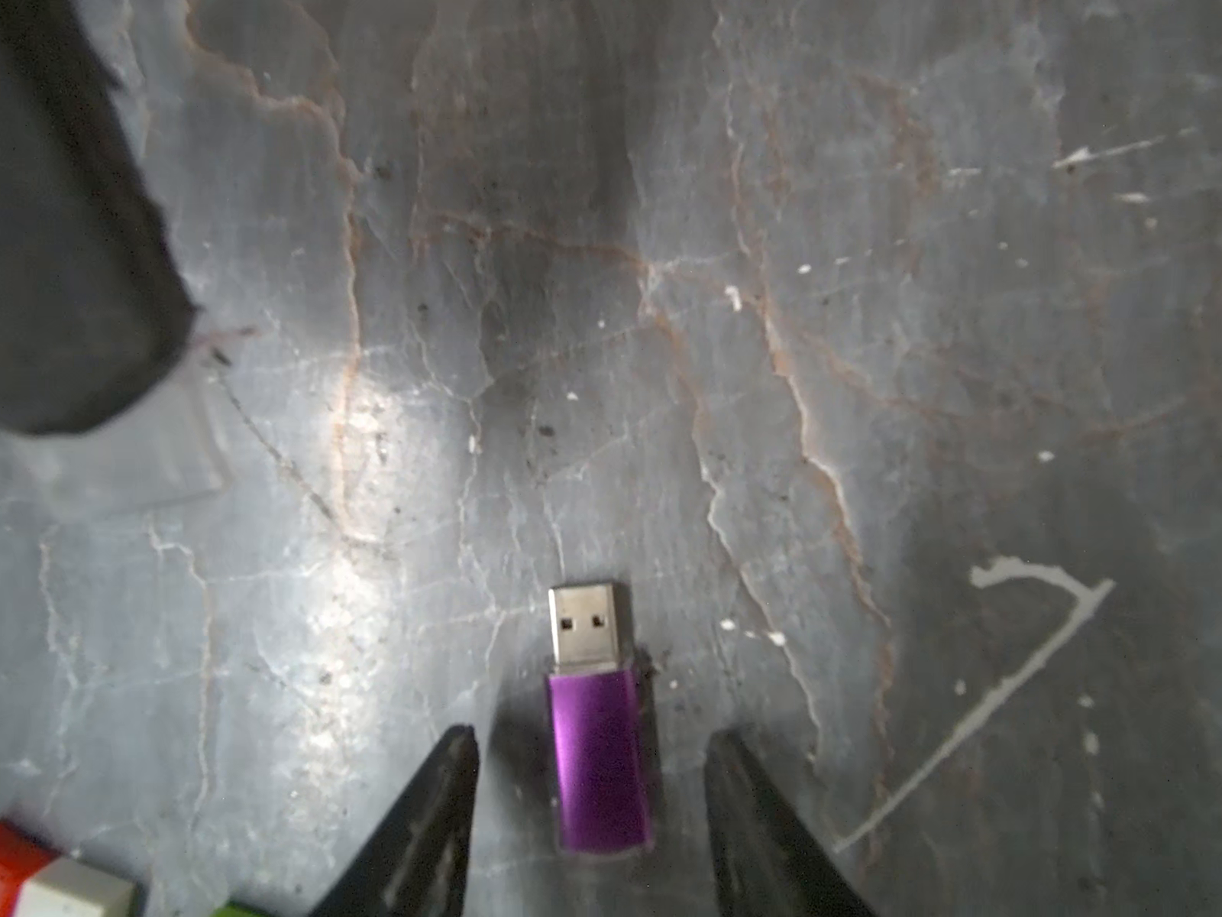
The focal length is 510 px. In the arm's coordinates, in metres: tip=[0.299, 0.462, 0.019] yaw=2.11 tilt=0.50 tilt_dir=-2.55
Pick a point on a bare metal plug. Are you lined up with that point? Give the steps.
Bare metal plug: at (587, 629)
Where the gripper would land: (600, 752)
Gap right in the picture ≈ -0.002 m
Gap up in the picture ≈ 0.021 m
Picture right, in the arm's axes = (cos(yaw), sin(yaw)) = (cos(2.11), sin(2.11)) = (-0.513, 0.858)
Picture up, in the arm's axes = (-sin(yaw), cos(yaw)) = (-0.858, -0.513)
Move = gap right × picture right + gap up × picture up = -0.002 × (-0.513, 0.858) + 0.021 × (-0.858, -0.513) = (-0.017, -0.012) m
Goal = tip + move = (0.299, 0.462) + (-0.017, -0.012) = (0.282, 0.450) m
Distance to move = √((-0.017)² + (-0.012)²) = 0.021 m
Lined up (within 0.02 m)? 0.021 ≥ 0.02, so no
